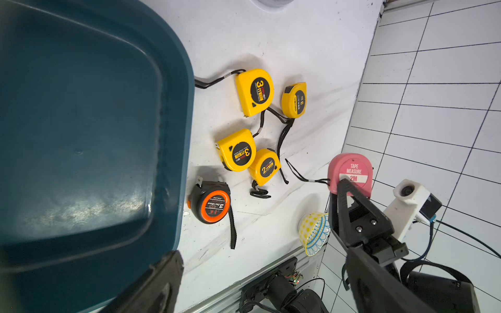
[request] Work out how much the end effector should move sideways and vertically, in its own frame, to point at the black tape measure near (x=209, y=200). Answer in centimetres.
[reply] left by 6.6cm and down by 7.4cm
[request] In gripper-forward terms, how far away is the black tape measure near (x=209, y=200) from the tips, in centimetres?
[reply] roughly 13.1cm
